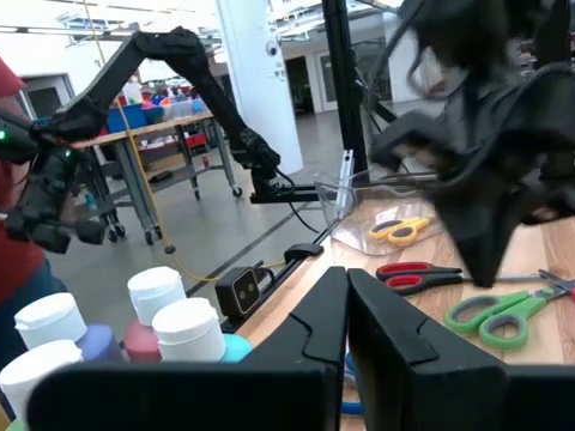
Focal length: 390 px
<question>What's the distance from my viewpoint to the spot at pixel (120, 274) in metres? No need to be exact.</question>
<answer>The picture puts the spot at pixel (120, 274) at a depth of 2.63 meters.</answer>
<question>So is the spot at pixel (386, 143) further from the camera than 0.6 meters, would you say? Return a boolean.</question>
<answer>False</answer>
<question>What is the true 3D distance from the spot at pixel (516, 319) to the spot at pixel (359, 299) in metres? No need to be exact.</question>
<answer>The Euclidean distance from the spot at pixel (516, 319) to the spot at pixel (359, 299) measures 0.35 meters.</answer>
